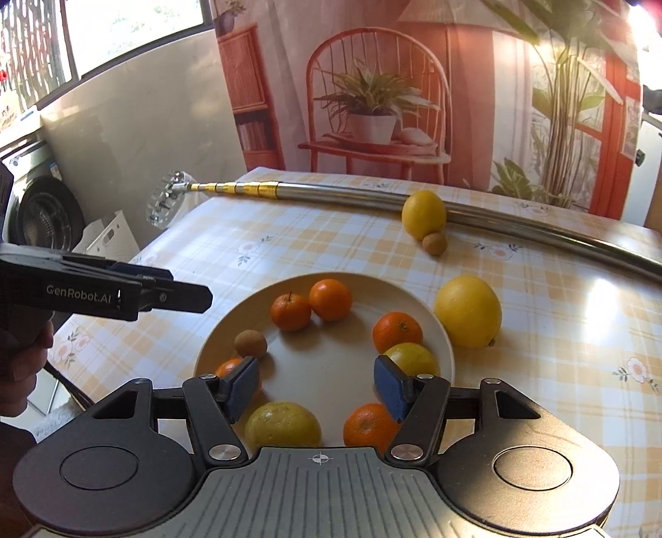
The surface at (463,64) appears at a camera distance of 511 millimetres.
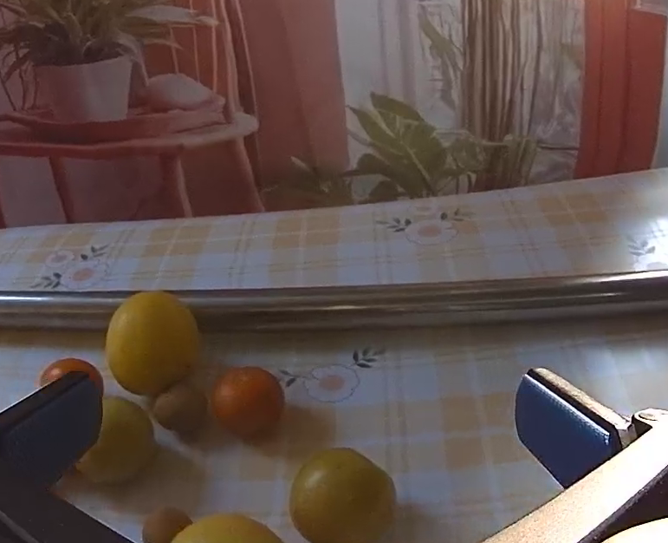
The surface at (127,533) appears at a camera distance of 293 millimetres.
